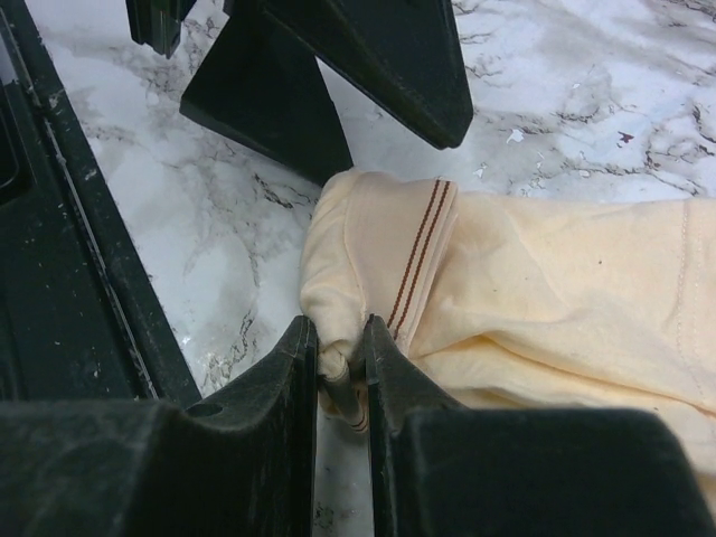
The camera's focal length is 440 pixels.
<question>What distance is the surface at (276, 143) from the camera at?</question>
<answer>Its depth is about 177mm.</answer>
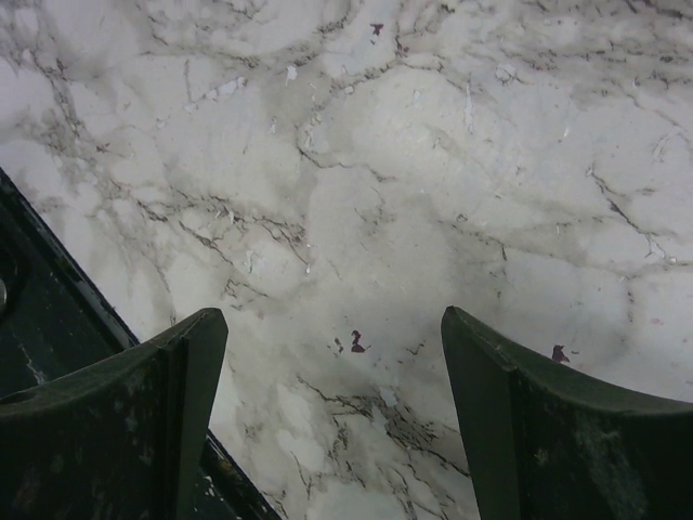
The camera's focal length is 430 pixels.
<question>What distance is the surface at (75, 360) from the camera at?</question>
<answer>Its depth is about 284mm.</answer>
